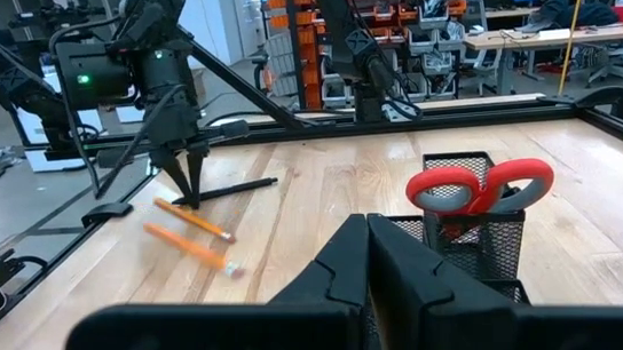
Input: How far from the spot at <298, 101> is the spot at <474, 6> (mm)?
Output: ~1639 mm
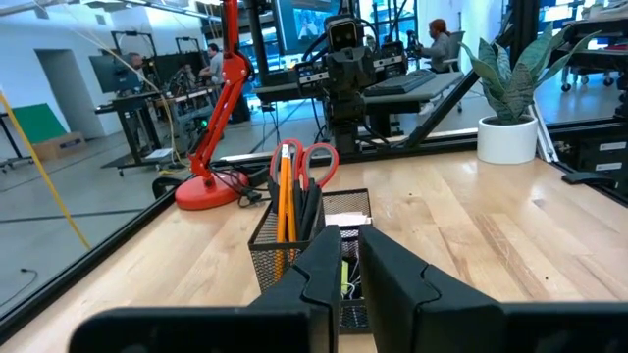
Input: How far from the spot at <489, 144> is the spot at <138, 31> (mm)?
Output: ~5388 mm
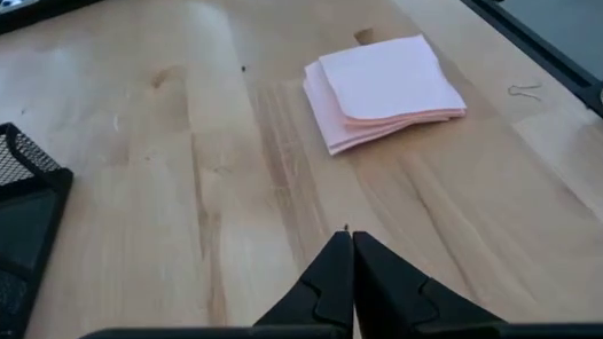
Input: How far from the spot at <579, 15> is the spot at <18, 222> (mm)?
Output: ~1864 mm
